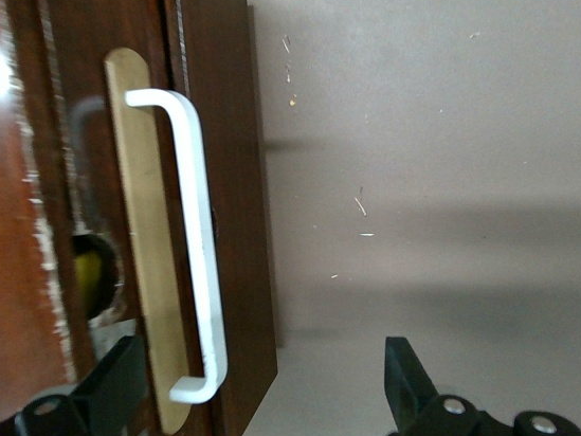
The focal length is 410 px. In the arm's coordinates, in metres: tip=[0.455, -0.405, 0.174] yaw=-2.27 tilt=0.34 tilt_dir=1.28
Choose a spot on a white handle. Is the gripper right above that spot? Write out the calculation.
White handle: at (193, 391)
Spot straight below the gripper: (349, 218)
Offset right in the picture ≈ -0.053 m
Offset up in the picture ≈ -0.054 m
Picture right, in the arm's axes = (cos(yaw), sin(yaw)) = (cos(-2.27), sin(-2.27)) = (-0.644, -0.765)
Picture up, in the arm's axes = (-sin(yaw), cos(yaw)) = (0.765, -0.644)
Move = offset right * picture right + offset up * picture up = -0.053 * (-0.644, -0.765) + (-0.054) * (0.765, -0.644) = (-0.007, 0.075) m
Target = tip + move = (0.455, -0.405) + (-0.007, 0.075) = (0.448, -0.330) m
Length of the move = sqrt((-0.007)^2 + 0.075^2) = 0.075 m
Lined up (within 0.02 m)? 0.075 >= 0.02, so no
